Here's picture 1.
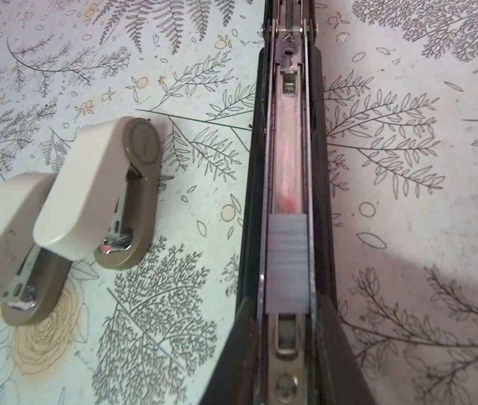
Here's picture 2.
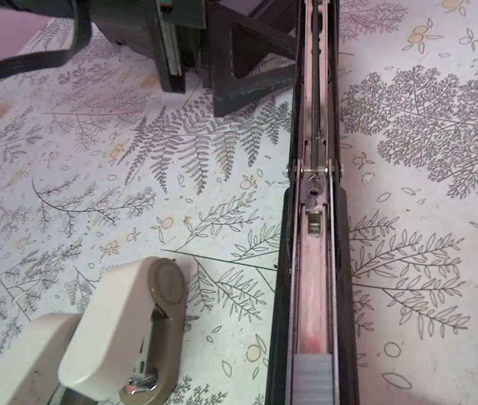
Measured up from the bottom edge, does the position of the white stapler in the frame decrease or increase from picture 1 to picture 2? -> decrease
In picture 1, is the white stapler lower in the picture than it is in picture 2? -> no
